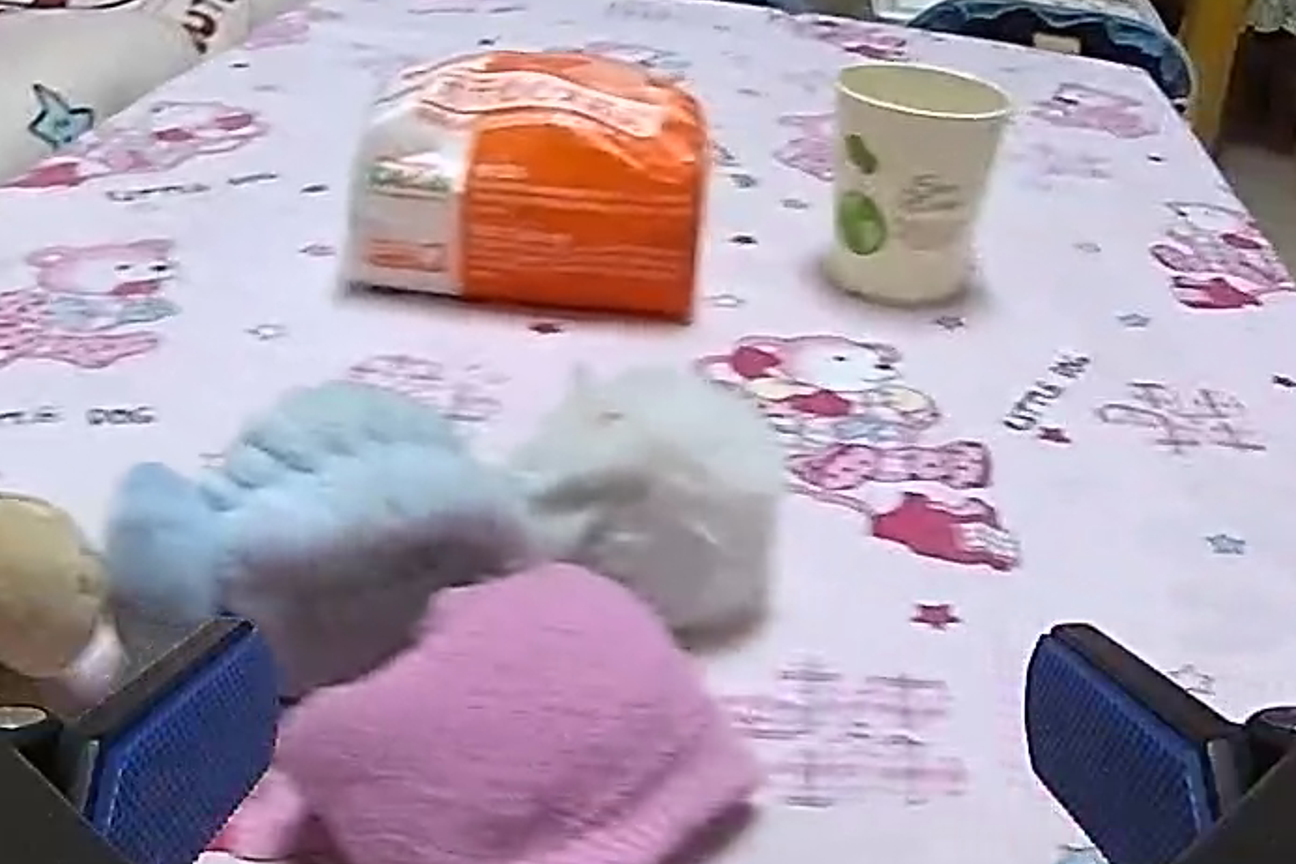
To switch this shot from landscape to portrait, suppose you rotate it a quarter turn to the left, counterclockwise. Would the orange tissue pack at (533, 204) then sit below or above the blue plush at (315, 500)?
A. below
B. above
B

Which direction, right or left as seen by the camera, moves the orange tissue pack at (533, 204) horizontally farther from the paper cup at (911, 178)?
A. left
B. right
A

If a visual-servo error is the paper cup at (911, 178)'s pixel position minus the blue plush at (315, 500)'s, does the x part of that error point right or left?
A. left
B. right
B

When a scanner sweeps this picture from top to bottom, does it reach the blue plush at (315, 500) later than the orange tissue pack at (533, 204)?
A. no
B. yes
B

